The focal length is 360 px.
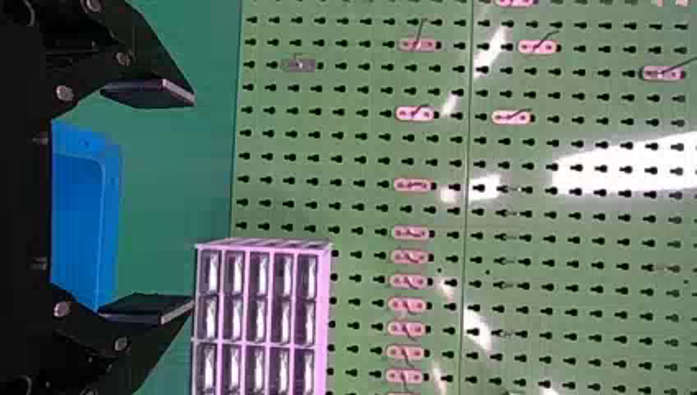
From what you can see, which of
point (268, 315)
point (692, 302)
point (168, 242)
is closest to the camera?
point (168, 242)

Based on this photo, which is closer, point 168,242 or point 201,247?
point 168,242

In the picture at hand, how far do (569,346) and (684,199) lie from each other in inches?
14.78

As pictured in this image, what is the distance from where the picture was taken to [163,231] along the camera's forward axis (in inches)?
20.00

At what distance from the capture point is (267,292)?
59.6 cm

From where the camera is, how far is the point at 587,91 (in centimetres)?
72.4

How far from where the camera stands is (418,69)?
29.24 inches

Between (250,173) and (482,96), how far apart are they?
51.3 centimetres

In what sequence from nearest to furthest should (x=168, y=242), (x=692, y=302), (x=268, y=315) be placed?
(x=168, y=242)
(x=268, y=315)
(x=692, y=302)

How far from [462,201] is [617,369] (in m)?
0.46

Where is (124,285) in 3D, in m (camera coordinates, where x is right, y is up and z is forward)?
(-0.272, -0.104, 0.428)

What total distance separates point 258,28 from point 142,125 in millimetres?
420

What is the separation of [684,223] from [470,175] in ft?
1.43

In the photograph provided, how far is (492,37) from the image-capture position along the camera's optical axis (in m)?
0.74

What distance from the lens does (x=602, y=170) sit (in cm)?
73.7

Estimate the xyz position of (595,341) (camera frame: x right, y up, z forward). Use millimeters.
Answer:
(510, -290, 721)

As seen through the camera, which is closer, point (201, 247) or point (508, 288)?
point (201, 247)

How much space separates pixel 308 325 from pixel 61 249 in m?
0.40

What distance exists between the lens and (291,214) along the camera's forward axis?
0.75m

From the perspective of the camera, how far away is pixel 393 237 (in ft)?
2.43

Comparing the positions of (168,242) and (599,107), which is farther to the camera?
(599,107)

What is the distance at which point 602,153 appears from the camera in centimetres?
72.0

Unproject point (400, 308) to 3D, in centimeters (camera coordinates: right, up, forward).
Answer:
(10.9, -22.5, 73.5)
